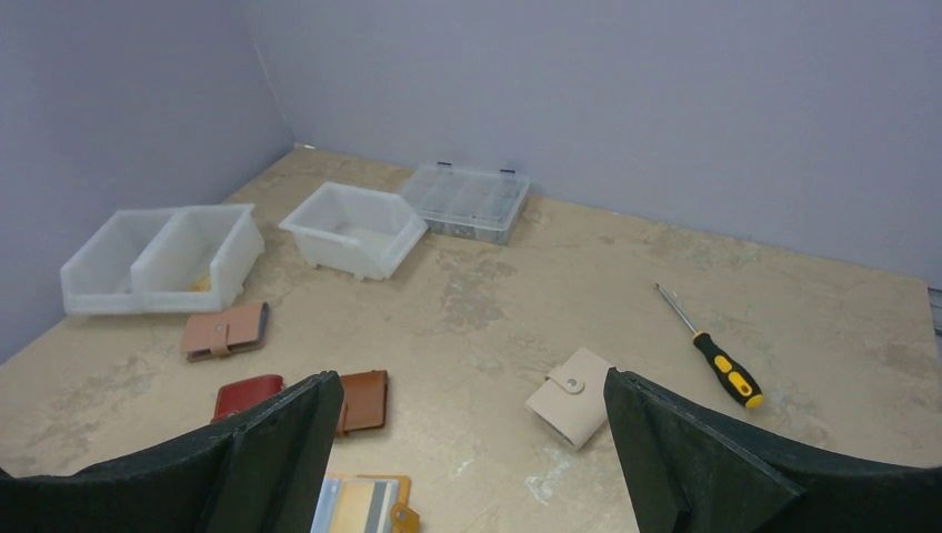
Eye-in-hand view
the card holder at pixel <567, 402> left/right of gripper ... right
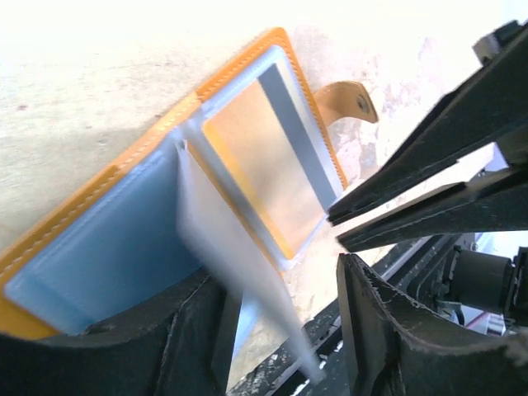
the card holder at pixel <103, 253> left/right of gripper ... left
